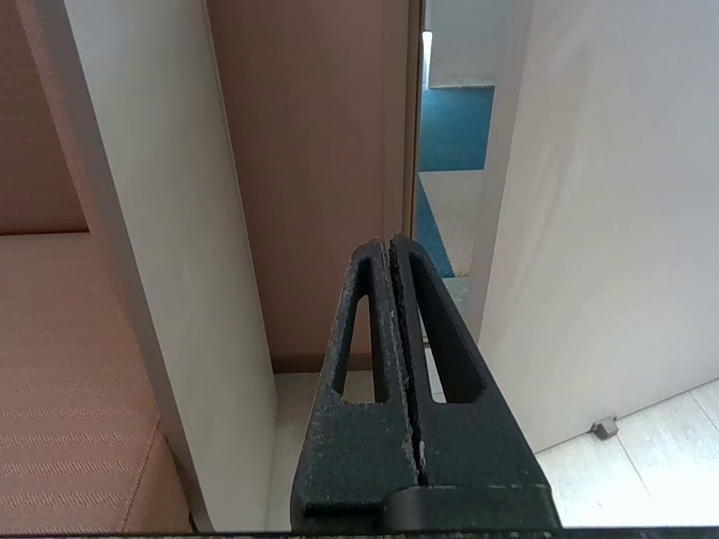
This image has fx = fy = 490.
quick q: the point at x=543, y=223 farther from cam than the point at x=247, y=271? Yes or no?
No.
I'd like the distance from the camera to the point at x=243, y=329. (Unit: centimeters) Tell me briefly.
Depth: 72.2 centimeters.
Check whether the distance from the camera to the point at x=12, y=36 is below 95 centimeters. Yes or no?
Yes.
